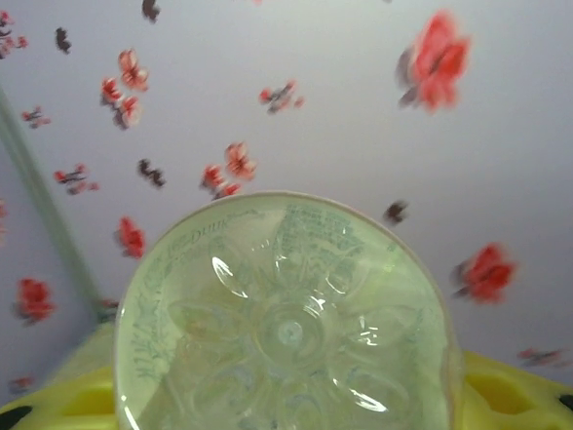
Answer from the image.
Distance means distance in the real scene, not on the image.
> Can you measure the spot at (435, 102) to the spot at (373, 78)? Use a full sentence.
The distance of the spot at (435, 102) from the spot at (373, 78) is about 9.0 cm.
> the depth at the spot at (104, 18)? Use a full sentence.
The image puts the spot at (104, 18) at a depth of 61.8 cm.
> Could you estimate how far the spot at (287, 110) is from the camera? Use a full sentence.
Looking through the camera, the spot at (287, 110) is about 59.1 cm away.
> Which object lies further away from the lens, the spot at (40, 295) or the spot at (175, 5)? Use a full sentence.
Comparing the spot at (40, 295) with the spot at (175, 5), the object at greater depth is the spot at (40, 295).
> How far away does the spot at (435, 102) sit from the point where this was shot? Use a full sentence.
From the viewpoint of this photo, the spot at (435, 102) is 51.3 cm away.
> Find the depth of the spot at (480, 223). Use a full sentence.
The depth of the spot at (480, 223) is 57.0 cm.
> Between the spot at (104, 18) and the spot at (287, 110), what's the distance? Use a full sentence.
The straight-line distance between the spot at (104, 18) and the spot at (287, 110) is 34.6 cm.
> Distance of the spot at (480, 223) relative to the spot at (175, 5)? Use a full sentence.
Measured point to point, the spot at (175, 5) and the spot at (480, 223) are 56.9 cm apart.
